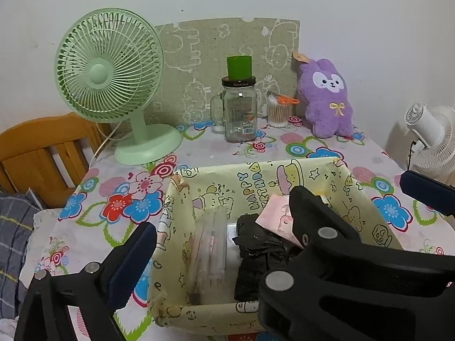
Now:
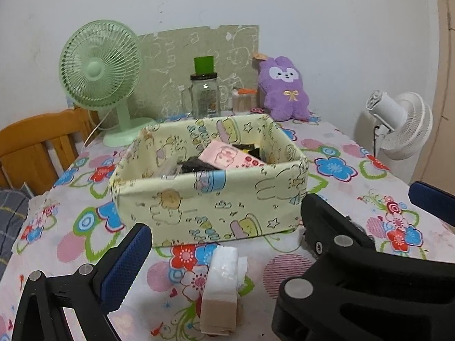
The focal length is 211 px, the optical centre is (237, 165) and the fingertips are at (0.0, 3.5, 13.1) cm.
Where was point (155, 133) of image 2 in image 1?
[191, 180]
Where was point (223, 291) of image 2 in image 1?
out of view
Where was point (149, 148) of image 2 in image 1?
[184, 201]
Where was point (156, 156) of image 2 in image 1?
[192, 207]
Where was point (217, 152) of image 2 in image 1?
[280, 214]
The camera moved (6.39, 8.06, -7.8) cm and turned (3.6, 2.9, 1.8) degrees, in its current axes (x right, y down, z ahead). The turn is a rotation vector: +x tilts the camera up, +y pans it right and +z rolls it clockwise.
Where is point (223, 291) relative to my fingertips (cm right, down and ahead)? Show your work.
Match in image 1: out of view, so can't triangulate
Depth ≈ 16.8 cm
Right of the camera ≈ -1.3 cm
Down from the camera ≈ 11.6 cm
From the fingertips = (right, down, depth) - fingertips = (-1.3, 11.6, 16.8) - (0.0, 3.5, 13.1) = (-1.3, 8.1, 3.7) cm
Would closing now pinch that exact spot? no
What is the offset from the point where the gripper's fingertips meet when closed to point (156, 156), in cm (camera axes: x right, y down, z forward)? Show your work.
Match in image 1: (192, 207)
Lens distortion: small
With the camera's turn undone = (192, 207) rotated by (-3.6, -2.9, -1.8) degrees = (182, 223)
Parallax in y = 223 - 156 = 67 px
Pixels from centre = 223 - 165 = 58 px
Depth = (focal length × move down - pixels from centre × move ahead) / parallax = (211 × 8.06 - 58 × (-7.8)) / 67 = (1700.66 - (-452.4)) / 67 = 2153.06 / 67 = 32.1 cm
Right of the camera ≈ -13.0 cm
Down from the camera ≈ -1.3 cm
From the fingertips = (right, down, depth) - fingertips = (-13.0, -1.3, 32.1) - (0.0, 3.5, 13.1) = (-13.0, -4.8, 19.0) cm
Would closing now pinch that exact spot? no
